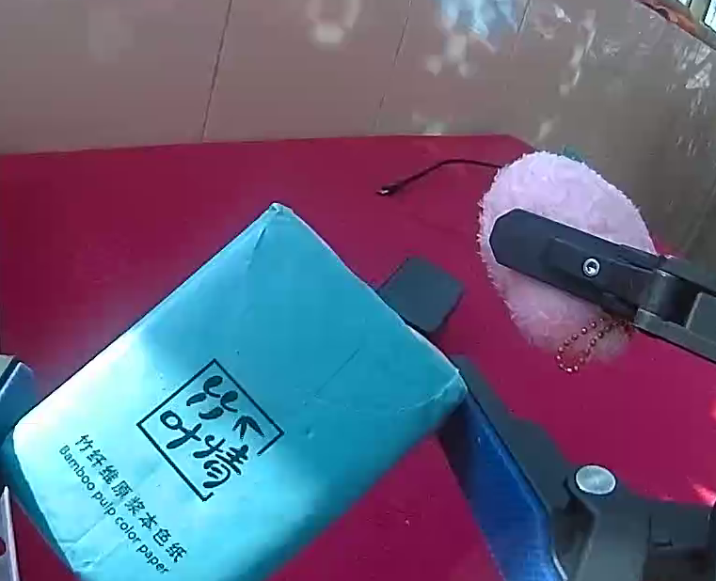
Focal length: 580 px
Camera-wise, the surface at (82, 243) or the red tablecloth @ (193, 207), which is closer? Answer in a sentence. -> Of the surface at (82, 243) and the red tablecloth @ (193, 207), nearest the camera position is the surface at (82, 243).
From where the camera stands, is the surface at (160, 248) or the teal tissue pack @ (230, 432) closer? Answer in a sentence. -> Of the surface at (160, 248) and the teal tissue pack @ (230, 432), the lower depth value goes to the teal tissue pack @ (230, 432).
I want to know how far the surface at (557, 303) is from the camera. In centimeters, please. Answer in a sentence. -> Seen from the camera, the surface at (557, 303) lies at a depth of 17.8 cm.
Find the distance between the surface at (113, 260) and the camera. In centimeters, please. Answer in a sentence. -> The camera's distance to the surface at (113, 260) comes out to 31.9 cm.
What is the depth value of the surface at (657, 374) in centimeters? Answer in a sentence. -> The z-distance from the camera to the surface at (657, 374) is 41.7 cm.
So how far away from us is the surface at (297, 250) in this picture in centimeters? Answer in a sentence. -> The camera sees the surface at (297, 250) at a depth of 10.4 cm.
